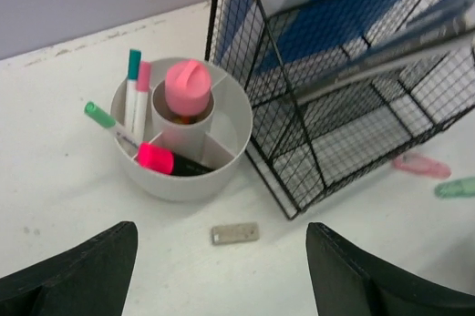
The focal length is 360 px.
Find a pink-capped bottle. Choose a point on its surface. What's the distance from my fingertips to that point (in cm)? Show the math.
Where the fingertips would meet: at (220, 228), depth ≈ 14.9 cm
Pink-capped bottle: at (186, 89), depth ≈ 31.3 cm
Forward = object depth - fingertip depth = 31.3 - 14.9 = 16.4 cm
Right of the fingertips ≈ -3.7 cm
Down from the fingertips ≈ -10.4 cm
Distance = √(forward² + right² + down²) = √(16.4² + (-3.7)² + (-10.4)²) = 19.8 cm
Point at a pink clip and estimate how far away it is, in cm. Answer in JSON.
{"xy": [421, 164], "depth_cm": 49.9}
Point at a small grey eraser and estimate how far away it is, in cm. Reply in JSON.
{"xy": [233, 234], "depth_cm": 41.8}
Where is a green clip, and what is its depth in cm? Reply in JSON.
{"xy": [463, 186], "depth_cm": 49.9}
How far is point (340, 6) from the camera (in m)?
0.369
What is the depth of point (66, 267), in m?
0.094
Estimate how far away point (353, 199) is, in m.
0.473
